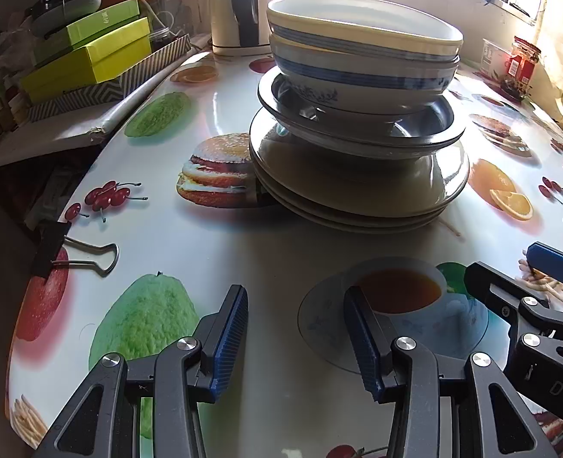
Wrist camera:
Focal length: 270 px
How far away from the viewer does the point at 170,82 sit? Measure in mm. Number only.
Answer:
295
what depth is the point at 167,79 at
Measure in mm. Number only.
Answer:
309
Is the point at 125,151 in excess of 100 mm from the lens?
Answer:
Yes
